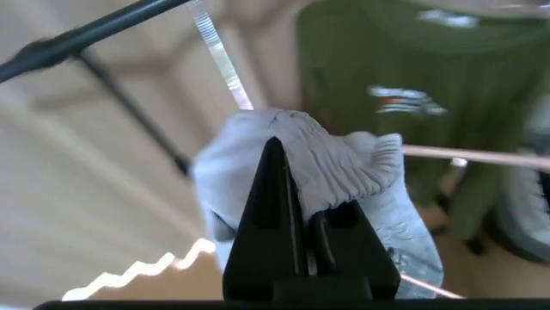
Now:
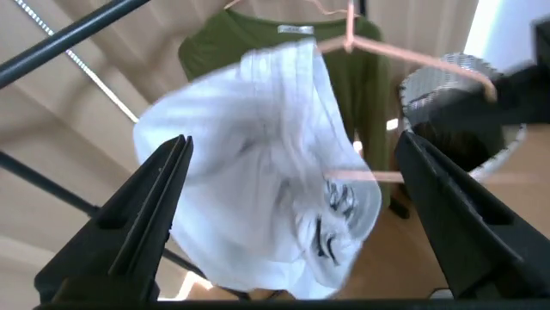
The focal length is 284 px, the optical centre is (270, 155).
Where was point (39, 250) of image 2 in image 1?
[125, 173]
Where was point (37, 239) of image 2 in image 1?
[125, 164]
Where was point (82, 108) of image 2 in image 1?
[189, 55]
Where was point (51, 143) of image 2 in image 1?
[155, 82]
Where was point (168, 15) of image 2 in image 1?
out of view
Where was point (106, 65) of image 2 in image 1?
[222, 18]
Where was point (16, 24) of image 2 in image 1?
out of view
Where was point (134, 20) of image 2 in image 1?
out of view
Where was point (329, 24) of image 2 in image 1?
[496, 21]
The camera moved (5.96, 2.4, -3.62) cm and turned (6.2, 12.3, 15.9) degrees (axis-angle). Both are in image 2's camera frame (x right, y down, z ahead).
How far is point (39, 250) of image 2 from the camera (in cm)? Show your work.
Match in image 1: (125, 173)
Lens distortion: small
Without the rotation = (125, 173) rotated by (-6.2, -12.3, -15.9) degrees = (51, 265)
Parallax in y = 265 - 250 = 15 px
Pixels from centre = 265 - 155 = 110 px
Depth = (focal length * move down - pixels from centre * move ahead) / parallax = (284 * 2.4 - 110 * (-3.62)) / 15 = (681.6 - (-398.2)) / 15 = 1079.8 / 15 = 72.0 cm
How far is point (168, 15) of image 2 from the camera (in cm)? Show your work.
Match in image 1: out of view, so can't triangulate
Depth: about 59.1 cm
